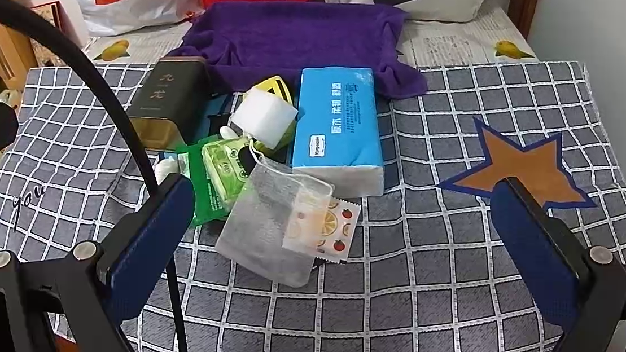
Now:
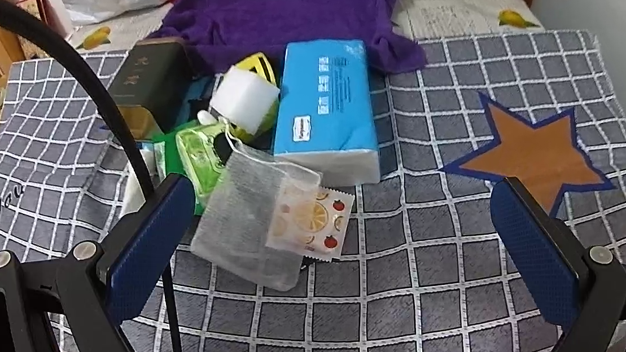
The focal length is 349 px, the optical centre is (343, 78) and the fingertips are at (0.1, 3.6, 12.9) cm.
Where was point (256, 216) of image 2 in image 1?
[275, 221]
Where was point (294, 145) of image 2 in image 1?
[311, 160]
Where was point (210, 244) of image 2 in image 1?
[232, 245]
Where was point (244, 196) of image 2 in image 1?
[265, 203]
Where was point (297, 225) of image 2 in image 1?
[310, 230]
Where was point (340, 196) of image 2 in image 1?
[349, 206]
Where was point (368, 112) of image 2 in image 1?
[375, 133]
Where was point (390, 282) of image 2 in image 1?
[391, 281]
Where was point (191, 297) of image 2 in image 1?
[211, 293]
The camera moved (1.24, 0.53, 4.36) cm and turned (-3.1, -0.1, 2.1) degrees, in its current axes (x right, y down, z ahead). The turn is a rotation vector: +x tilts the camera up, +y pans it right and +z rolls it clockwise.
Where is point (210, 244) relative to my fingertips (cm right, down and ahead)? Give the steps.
In image 1: (232, 245)
Lens distortion: too large to triangulate
Depth ≈ 23.7 cm
Right of the camera ≈ -10.5 cm
Down from the camera ≈ 13.1 cm
Offset = (right, down, depth) - fingertips = (-10.5, 13.1, 23.7) - (0.1, 3.6, 12.9) = (-10.6, 9.5, 10.8) cm
Between the fingers? no
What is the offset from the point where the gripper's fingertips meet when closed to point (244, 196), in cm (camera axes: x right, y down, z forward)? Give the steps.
In image 1: (265, 203)
Lens distortion: too large to triangulate
Depth ≈ 26.2 cm
Right of the camera ≈ -8.0 cm
Down from the camera ≈ 9.5 cm
Offset = (right, down, depth) - fingertips = (-8.0, 9.5, 26.2) - (0.1, 3.6, 12.9) = (-8.1, 5.9, 13.3) cm
Between the fingers? no
